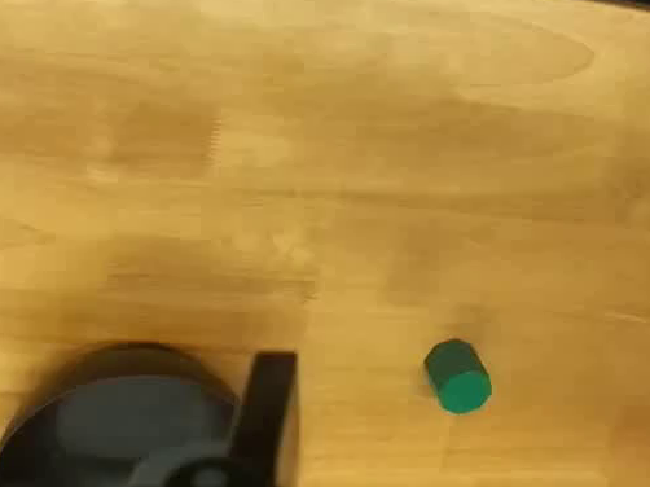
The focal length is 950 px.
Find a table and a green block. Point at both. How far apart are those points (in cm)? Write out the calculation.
Table: pixel (315, 127), depth ≈ 56.6 cm
Green block: pixel (457, 376), depth ≈ 65.1 cm
Gap across the image ≈ 18.3 cm
Depth gap = 65.1 - 56.6 = 8.5 cm
Straight-line distance = sqrt(gap across the image^2 + depth gap^2) = sqrt(18.3^2 + 8.5^2) = 20.2 cm
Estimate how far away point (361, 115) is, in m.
0.569
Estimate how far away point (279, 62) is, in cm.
54.1
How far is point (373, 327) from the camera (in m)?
0.650
